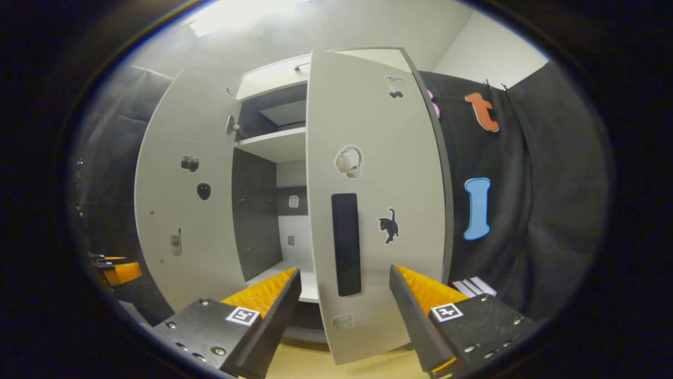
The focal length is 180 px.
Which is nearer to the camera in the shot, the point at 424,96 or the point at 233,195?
the point at 424,96

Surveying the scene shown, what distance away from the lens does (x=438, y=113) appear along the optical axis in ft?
2.310

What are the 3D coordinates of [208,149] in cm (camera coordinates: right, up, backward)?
(-31.9, 11.6, -35.2)

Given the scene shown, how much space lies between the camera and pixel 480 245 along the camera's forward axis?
63.9 centimetres

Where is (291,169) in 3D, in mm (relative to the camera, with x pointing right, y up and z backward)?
(-203, 102, -775)

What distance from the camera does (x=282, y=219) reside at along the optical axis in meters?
0.770

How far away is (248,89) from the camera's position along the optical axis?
0.445 meters

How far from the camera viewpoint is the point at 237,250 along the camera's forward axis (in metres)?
0.450

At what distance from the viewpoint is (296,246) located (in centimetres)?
75.5

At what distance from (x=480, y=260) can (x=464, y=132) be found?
74.5cm

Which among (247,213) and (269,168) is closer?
(247,213)

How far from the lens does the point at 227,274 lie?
366 mm

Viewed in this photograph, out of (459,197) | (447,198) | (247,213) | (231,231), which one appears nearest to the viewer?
(447,198)

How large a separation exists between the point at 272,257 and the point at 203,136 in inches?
22.69

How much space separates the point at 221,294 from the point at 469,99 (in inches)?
54.93

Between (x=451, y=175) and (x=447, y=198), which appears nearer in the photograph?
(x=447, y=198)

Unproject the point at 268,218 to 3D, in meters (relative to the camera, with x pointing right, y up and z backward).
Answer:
(-0.278, -0.134, -0.678)

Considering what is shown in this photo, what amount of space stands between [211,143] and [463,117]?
104.8 centimetres

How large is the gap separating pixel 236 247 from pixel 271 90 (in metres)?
0.535

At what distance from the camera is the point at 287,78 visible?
431mm

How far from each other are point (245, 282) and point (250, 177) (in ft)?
1.316

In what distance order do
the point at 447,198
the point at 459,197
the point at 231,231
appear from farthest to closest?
the point at 459,197, the point at 231,231, the point at 447,198

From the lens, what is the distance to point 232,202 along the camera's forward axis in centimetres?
46.5
